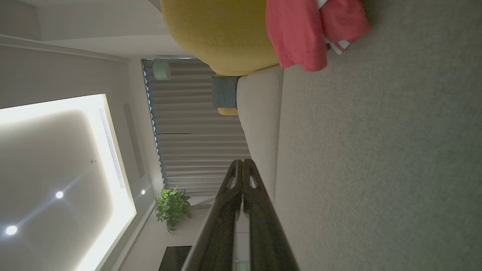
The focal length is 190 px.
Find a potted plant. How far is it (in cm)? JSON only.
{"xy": [171, 206], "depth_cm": 352.0}
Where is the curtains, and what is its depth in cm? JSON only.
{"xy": [195, 124], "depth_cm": 388.0}
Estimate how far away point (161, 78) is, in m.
3.219
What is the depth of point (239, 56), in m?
0.552
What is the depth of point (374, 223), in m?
0.149
